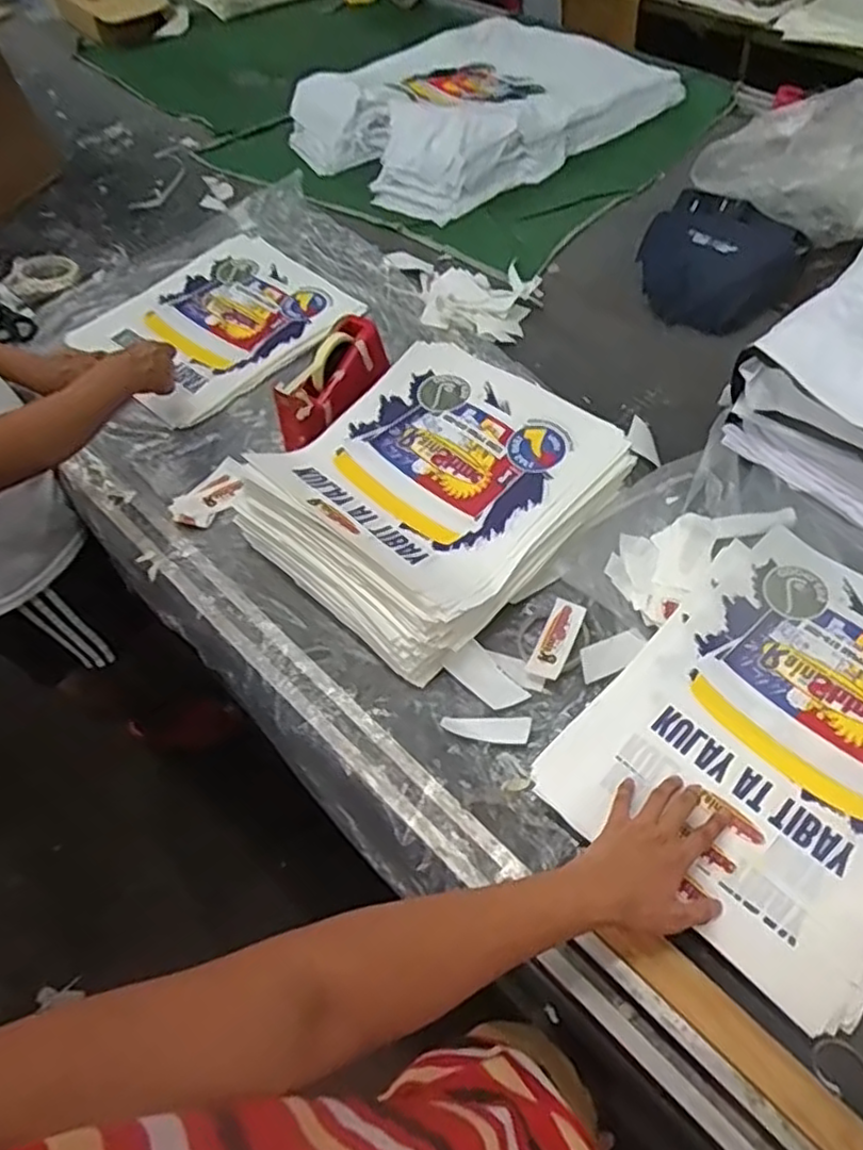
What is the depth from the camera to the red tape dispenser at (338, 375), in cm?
104.0
